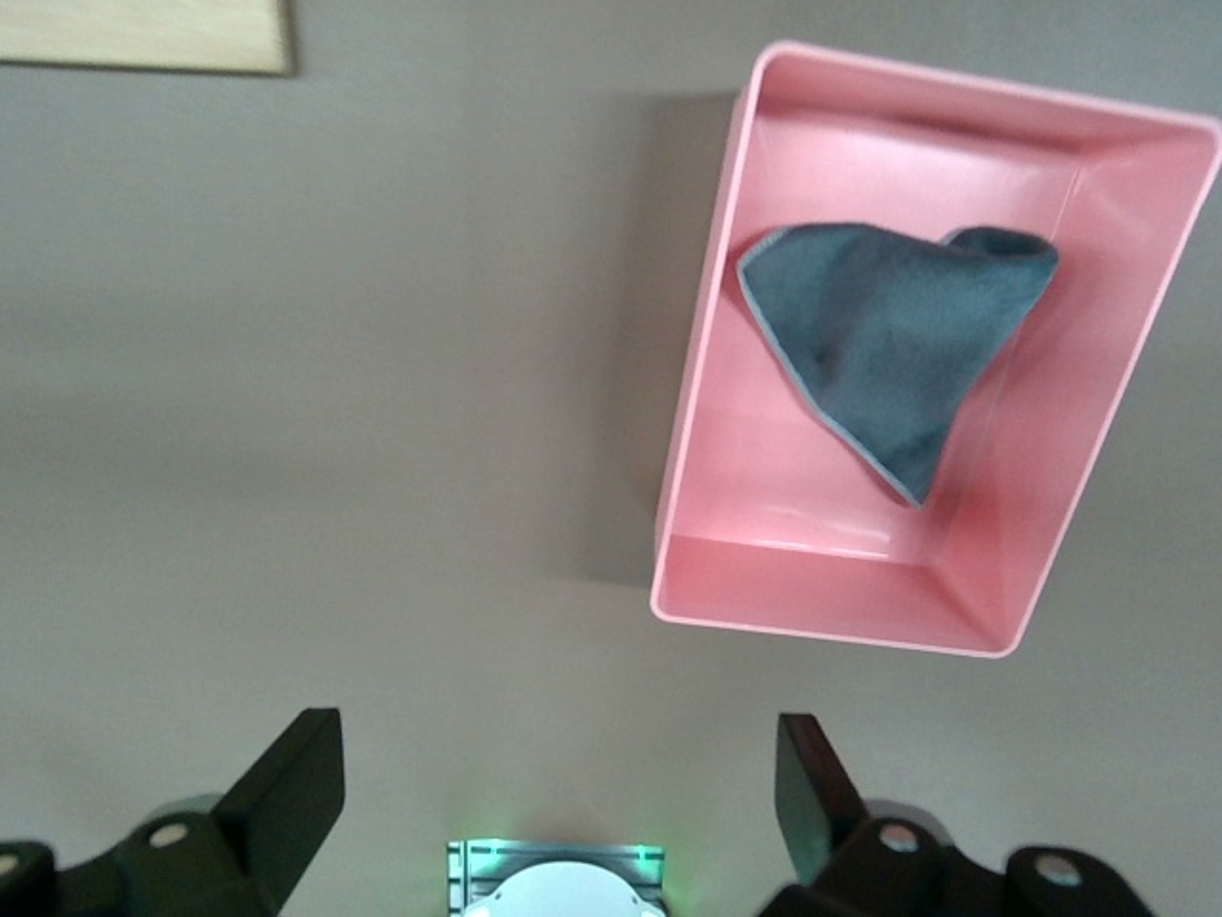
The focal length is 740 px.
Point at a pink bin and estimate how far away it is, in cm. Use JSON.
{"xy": [783, 535], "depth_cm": 55.4}
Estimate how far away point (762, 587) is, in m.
0.501
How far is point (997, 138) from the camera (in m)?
0.450
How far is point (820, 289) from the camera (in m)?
0.483
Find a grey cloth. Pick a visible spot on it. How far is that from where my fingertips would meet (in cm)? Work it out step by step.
Where the fingertips would meet: at (567, 730), depth ≈ 16.4 cm
Grey cloth: at (884, 323), depth ≈ 48.2 cm
Forward = object depth − fingertip depth = 48.2 − 16.4 = 31.8 cm
Right of the fingertips ≈ 18.7 cm
Down from the fingertips ≈ -15.0 cm
Distance = √(forward² + right² + down²) = √(31.8² + 18.7² + (-15.0)²) = 39.8 cm
